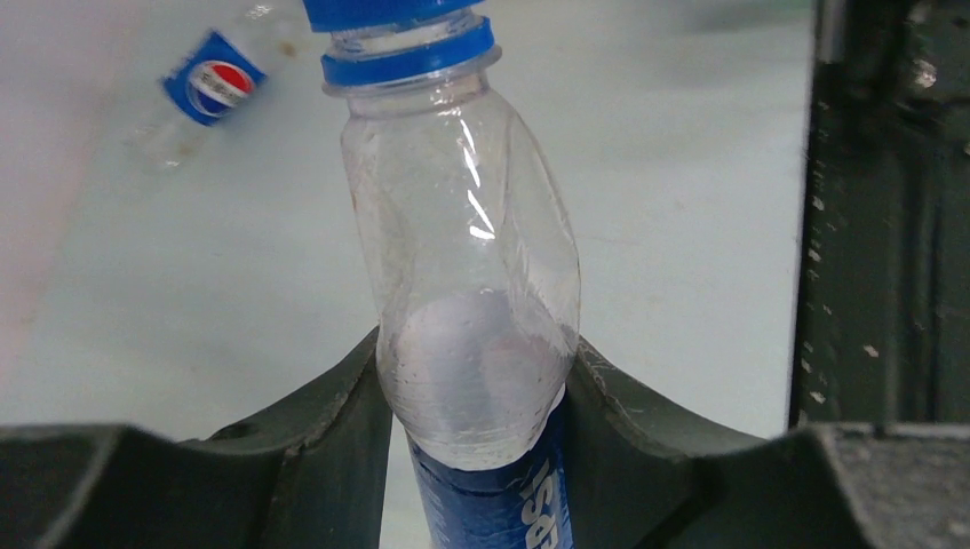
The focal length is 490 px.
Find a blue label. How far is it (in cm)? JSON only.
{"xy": [211, 85], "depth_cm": 44.2}
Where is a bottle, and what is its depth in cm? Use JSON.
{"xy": [244, 50], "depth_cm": 44.3}
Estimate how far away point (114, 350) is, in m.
0.467
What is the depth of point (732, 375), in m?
0.294
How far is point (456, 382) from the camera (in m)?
0.093
